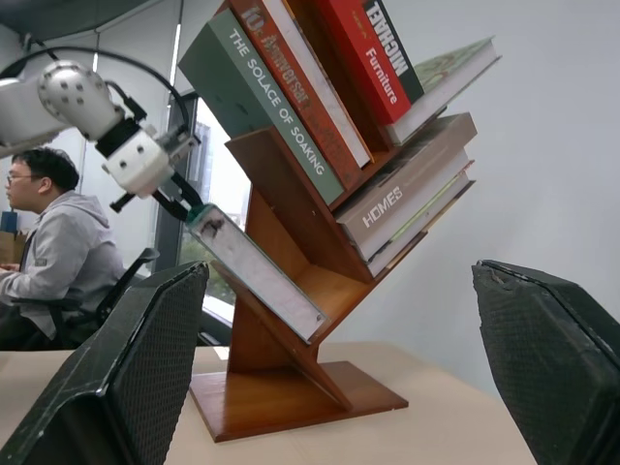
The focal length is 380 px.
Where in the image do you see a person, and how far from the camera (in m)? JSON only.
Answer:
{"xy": [53, 252], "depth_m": 1.198}

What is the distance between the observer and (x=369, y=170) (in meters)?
0.442

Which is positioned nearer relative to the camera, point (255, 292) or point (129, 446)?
point (129, 446)

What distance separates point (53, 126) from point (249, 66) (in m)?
0.215

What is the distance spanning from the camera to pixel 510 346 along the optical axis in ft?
0.269

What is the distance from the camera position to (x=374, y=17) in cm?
40.2

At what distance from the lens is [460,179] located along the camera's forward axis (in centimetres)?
52.7

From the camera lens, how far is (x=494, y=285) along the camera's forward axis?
9.0 cm

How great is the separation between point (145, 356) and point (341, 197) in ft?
1.238

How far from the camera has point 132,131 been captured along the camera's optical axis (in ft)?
1.304

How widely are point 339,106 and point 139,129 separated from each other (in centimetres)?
21.5

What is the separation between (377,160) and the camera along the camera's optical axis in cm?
45.0

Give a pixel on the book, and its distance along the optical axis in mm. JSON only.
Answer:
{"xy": [260, 270], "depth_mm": 419}

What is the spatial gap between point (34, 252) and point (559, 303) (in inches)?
57.06

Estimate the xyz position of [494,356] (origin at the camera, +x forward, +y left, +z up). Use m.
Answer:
(0.088, -0.044, -0.029)

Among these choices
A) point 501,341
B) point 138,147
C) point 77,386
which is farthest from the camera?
point 138,147

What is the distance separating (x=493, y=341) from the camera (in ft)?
0.292

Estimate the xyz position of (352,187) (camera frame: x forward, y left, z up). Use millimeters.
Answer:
(432, -54, 51)

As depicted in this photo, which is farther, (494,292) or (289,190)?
(289,190)
